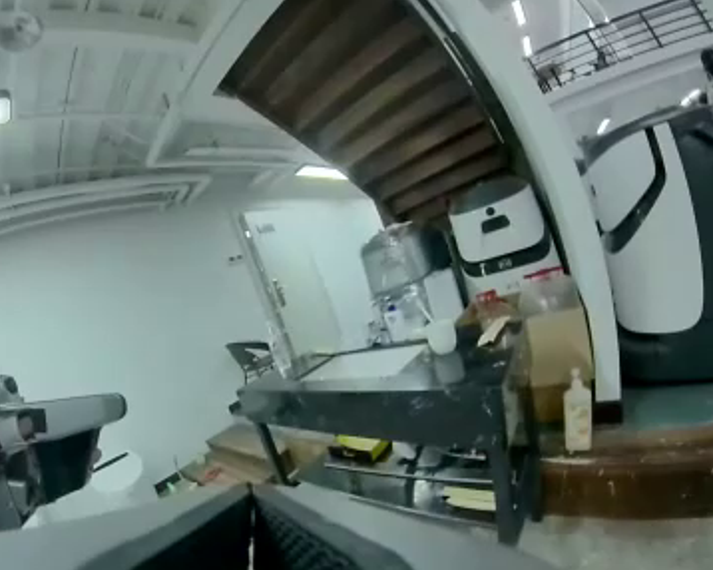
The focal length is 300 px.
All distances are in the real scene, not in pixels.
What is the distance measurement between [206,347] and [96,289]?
1.159m

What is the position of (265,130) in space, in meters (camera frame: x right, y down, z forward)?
(-0.793, -1.530, 2.750)

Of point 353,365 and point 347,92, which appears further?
point 347,92

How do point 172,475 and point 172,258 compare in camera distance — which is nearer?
point 172,475

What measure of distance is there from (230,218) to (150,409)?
7.453 feet

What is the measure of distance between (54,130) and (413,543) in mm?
2688

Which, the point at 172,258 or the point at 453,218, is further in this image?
the point at 172,258

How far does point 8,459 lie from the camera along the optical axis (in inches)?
4.07

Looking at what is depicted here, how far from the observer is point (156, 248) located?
2.449 metres

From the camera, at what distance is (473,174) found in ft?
9.338

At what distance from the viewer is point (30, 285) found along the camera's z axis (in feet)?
4.818

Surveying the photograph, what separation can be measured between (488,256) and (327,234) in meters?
3.031

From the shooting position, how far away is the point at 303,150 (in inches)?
139.29

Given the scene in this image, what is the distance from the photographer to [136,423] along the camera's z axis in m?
1.828

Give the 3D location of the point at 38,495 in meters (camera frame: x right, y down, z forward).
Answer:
(-0.255, 0.174, 0.118)

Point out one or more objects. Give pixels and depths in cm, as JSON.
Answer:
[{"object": "cup", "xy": [443, 341], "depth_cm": 86.0}]

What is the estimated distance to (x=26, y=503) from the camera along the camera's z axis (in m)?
0.101

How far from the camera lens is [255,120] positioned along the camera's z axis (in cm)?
242.0
